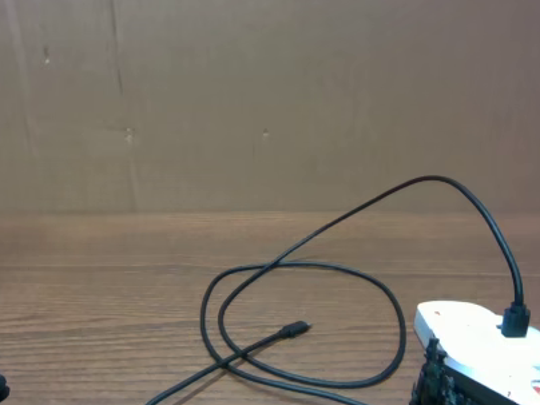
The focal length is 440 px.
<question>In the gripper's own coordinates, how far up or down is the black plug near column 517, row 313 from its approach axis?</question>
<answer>0.099 m down</answer>
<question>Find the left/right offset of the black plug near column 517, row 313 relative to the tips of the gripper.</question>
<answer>0.202 m to the right</answer>
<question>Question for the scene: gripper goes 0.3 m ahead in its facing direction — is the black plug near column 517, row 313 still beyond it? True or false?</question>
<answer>False</answer>
